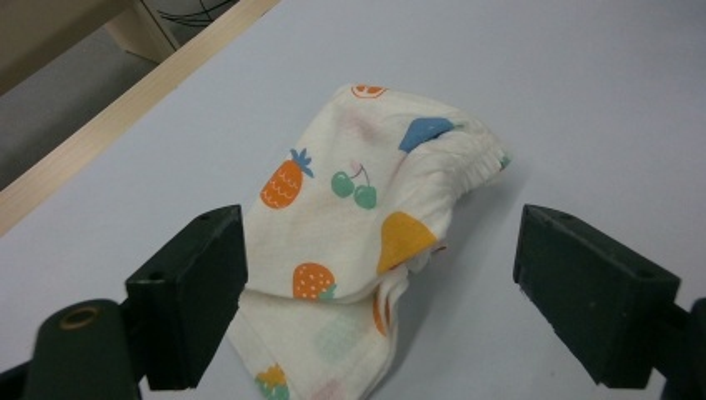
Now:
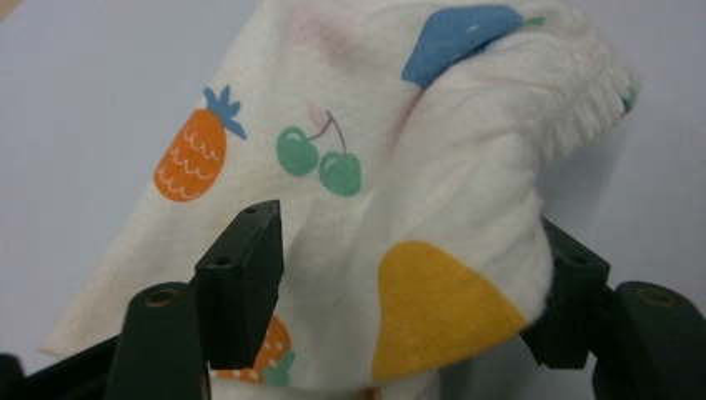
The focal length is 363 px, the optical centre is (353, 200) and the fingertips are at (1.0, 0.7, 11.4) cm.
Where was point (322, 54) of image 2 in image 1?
[359, 134]
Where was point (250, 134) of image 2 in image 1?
[316, 174]
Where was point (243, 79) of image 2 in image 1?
[314, 145]
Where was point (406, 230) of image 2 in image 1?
[394, 210]
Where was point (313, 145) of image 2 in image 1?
[352, 181]
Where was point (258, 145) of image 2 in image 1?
[321, 181]
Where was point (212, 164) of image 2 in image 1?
[293, 190]
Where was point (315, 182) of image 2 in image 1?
[352, 201]
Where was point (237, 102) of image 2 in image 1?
[309, 157]
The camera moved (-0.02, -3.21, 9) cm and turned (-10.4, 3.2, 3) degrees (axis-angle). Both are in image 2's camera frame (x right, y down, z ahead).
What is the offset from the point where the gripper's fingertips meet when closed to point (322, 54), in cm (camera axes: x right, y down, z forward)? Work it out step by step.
Match in image 1: (359, 134)
Lens distortion: small, but the point shifts too little to triangulate reliably
Depth ≈ 12.5 cm
Right of the camera = (x - centre x) * depth / focal length = (322 - 353) * 12.5 / 363 = -1.1 cm
Down from the camera = (y - centre y) * depth / focal length = (54 - 200) * 12.5 / 363 = -5.0 cm
Offset = (right, down, depth) - fingertips = (-1.1, -5.0, 12.5) - (1.0, 0.7, 11.4) = (-2.1, -5.7, 1.1) cm
Between the fingers? no
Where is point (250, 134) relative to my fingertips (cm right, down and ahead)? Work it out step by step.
Match in image 1: (316, 174)
Lens distortion: small
Without the rotation = (316, 174) rotated by (10.4, -3.2, -3) degrees = (291, 108)
Parallax in x = 291 - 250 = 41 px
Pixels from centre = 291 - 353 = -62 px
Depth = (focal length * move right - pixels from centre * move ahead) / parallax = (363 * (-0.02) - (-62) * 9) / 41 = (-7.26 - (-558)) / 41 = 550.74 / 41 = 13.4 cm
Right of the camera = (x - centre x) * depth / focal length = (250 - 353) * 13.4 / 363 = -3.8 cm
Down from the camera = (y - centre y) * depth / focal length = (134 - 200) * 13.4 / 363 = -2.4 cm
Offset = (right, down, depth) - fingertips = (-3.8, -2.4, 13.4) - (1.0, 0.7, 11.4) = (-4.8, -3.1, 2.0) cm
Between the fingers? no
